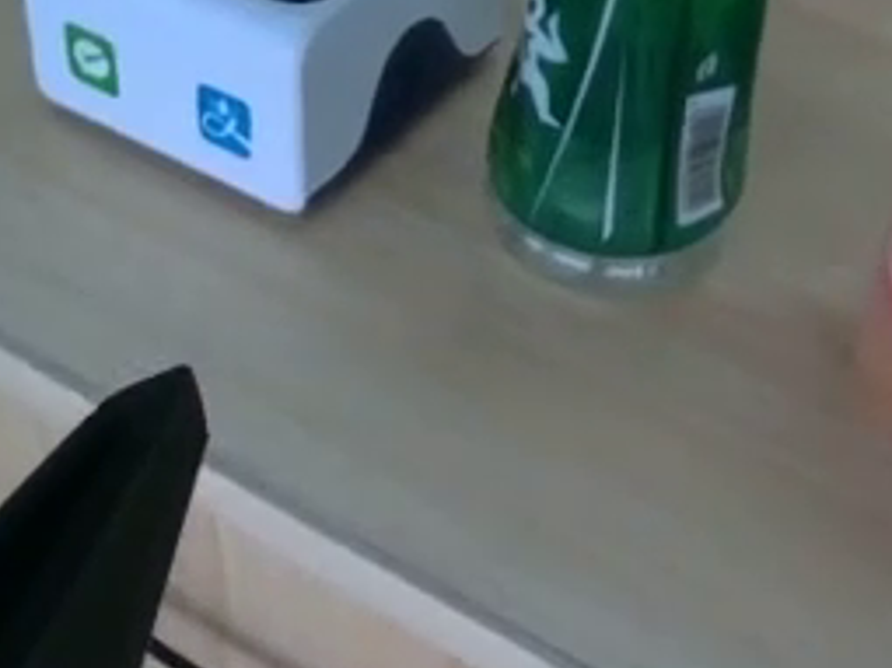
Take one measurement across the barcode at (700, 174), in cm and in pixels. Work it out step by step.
Real size ≈ 3.5 cm
Edge pixels: (694, 223), (711, 88)
Size in pixels = √((711 − 694)² + (223 − 88)²) = 136 px
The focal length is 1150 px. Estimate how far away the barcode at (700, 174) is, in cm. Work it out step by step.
Depth = focal length × real size ÷ size in pixels = 1150 × 3.5 ÷ 136 = 29.6 cm
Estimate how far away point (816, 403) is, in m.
0.303
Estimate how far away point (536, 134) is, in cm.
27.8
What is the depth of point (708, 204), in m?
0.294
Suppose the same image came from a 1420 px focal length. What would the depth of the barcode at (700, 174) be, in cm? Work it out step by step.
Depth = focal length × real size ÷ size in pixels = 1420 × 3.5 ÷ 136 = 36.5 cm
